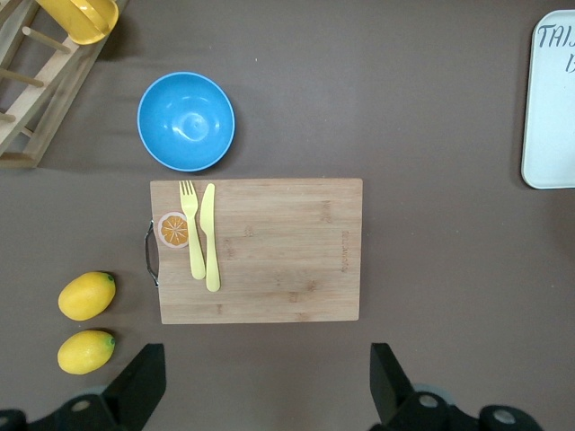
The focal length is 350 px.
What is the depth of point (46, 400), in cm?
60.6
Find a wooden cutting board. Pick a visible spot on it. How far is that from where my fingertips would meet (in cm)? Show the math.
Where the fingertips would meet: at (268, 351), depth ≈ 16.4 cm
Wooden cutting board: at (260, 250), depth ≈ 55.7 cm
Ahead = object depth - fingertip depth = 55.7 - 16.4 = 39.3 cm
Right of the fingertips ≈ -3.7 cm
Down from the fingertips ≈ -1.3 cm
Total distance = √(ahead² + right² + down²) = √(39.3² + (-3.7)² + (-1.3)²) = 39.5 cm
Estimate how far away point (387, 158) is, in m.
0.552
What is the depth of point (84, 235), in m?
0.559
